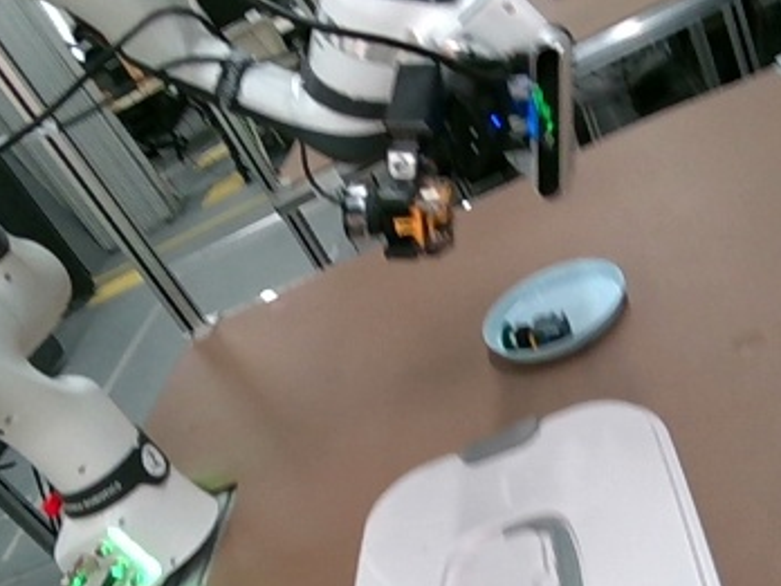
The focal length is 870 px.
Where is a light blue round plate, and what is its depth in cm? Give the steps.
Location: (555, 313)
Endpoints: (488, 346), (624, 278)
Span in the image = sqrt((624 - 488)^2 + (346 - 278)^2) = 152 px
Physical span ≈ 18.5 cm
Distance from the camera = focal length * physical span / span in the image = 870 * 18.5 / 152 = 105.9 cm
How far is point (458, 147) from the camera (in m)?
0.646
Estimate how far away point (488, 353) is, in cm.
109.2
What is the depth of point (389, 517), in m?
0.627
